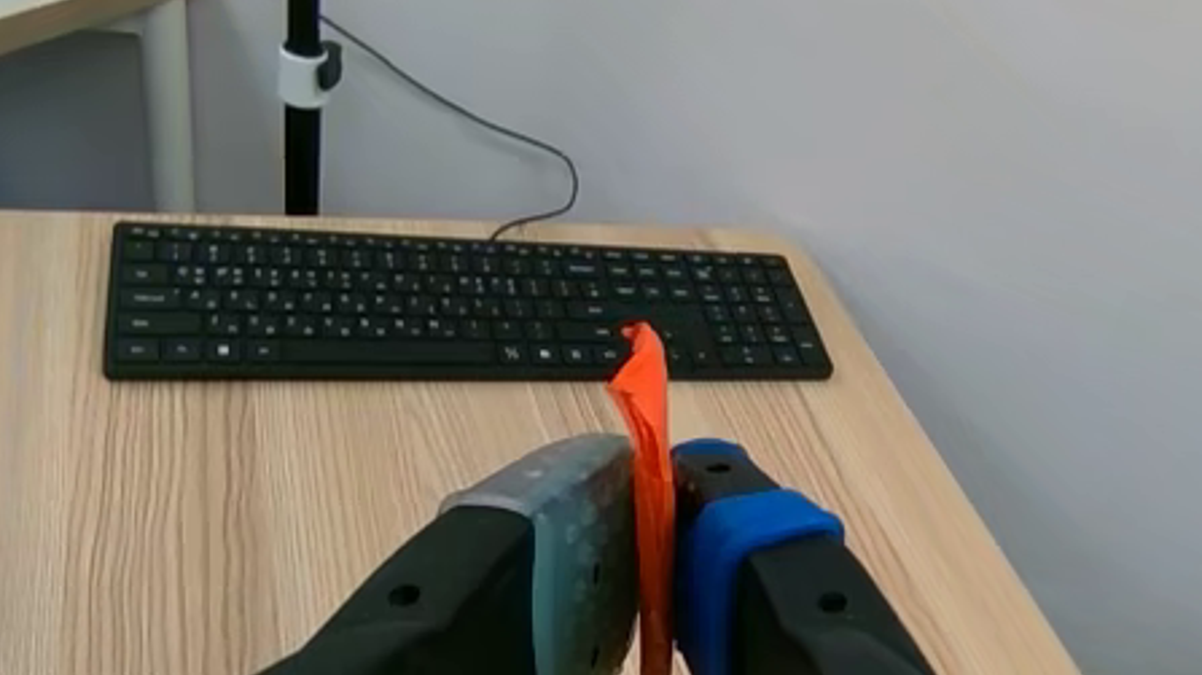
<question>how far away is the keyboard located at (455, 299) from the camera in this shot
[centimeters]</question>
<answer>60.9 centimeters</answer>
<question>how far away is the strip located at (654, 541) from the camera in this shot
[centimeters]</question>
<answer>12.0 centimeters</answer>
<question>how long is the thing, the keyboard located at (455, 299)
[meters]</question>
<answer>0.406 meters</answer>
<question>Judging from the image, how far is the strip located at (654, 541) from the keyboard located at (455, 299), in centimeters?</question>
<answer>52.4 centimeters</answer>
